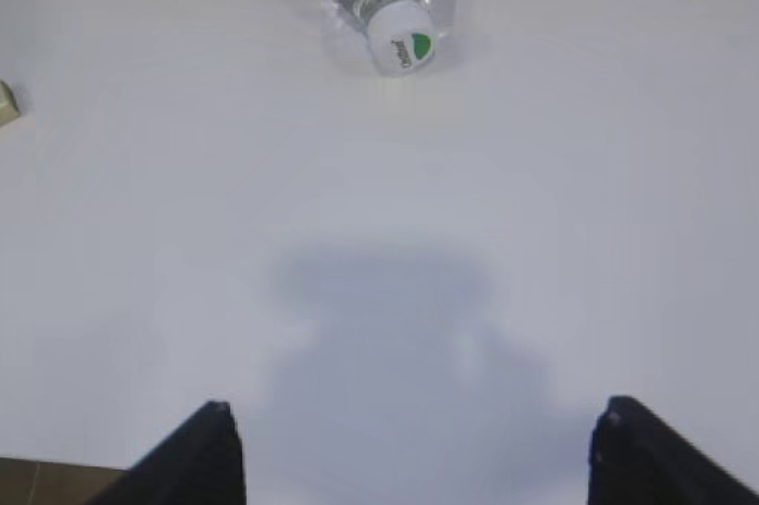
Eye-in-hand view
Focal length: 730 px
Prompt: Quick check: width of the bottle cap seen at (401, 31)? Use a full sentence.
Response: The breadth of the bottle cap seen at (401, 31) is about 3.3 cm.

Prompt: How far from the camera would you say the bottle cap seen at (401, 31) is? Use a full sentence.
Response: The depth of the bottle cap seen at (401, 31) is 34.4 cm.

